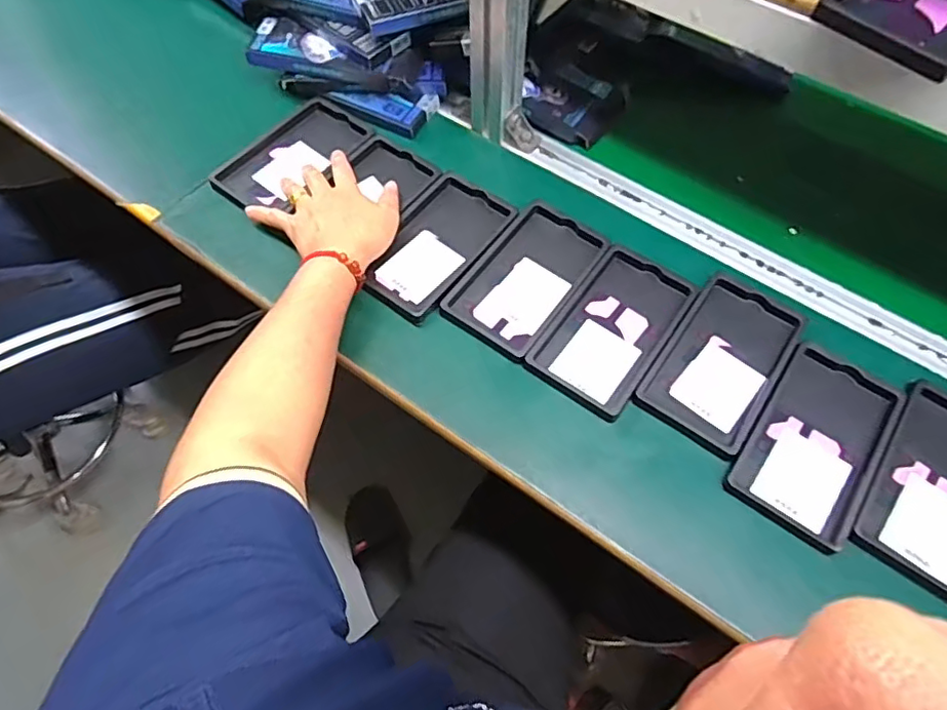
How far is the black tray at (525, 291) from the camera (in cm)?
56.8
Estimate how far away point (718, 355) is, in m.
0.522
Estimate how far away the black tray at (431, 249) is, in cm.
58.5
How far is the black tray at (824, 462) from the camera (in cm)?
49.1
